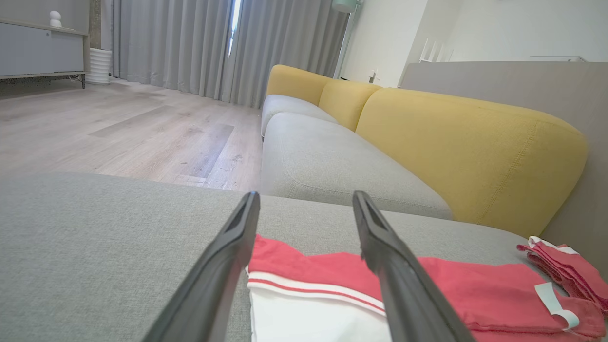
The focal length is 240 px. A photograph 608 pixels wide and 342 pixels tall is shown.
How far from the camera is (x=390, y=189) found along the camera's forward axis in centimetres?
68.4

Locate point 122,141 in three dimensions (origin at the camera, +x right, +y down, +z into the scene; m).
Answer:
(-1.045, -0.173, 1.345)

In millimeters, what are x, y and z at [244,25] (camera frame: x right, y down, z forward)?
(-786, -1915, 3155)

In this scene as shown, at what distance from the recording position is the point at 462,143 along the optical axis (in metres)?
0.80

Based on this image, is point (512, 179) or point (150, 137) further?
point (150, 137)

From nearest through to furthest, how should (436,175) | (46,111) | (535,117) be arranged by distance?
(535,117), (436,175), (46,111)

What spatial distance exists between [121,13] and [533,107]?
4096mm

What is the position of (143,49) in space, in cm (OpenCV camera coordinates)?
(-208.4, -158.0, 307.0)

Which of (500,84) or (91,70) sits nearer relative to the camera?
(500,84)

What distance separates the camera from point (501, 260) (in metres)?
0.39

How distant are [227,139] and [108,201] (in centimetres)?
161.7

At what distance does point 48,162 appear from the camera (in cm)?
96.7

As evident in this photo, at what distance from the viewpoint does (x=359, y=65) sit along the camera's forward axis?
2642 mm

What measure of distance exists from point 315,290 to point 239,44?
363.0 centimetres

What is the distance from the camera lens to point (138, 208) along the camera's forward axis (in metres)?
0.30

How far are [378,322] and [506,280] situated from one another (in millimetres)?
217

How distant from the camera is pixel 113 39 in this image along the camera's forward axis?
2.96m

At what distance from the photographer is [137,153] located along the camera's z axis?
1.26 meters

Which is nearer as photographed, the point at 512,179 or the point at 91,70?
the point at 512,179

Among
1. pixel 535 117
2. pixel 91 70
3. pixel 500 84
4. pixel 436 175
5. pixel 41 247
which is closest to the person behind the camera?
pixel 41 247

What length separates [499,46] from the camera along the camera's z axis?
4.395 feet

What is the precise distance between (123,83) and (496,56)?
370.0cm

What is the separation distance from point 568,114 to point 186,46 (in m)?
3.70
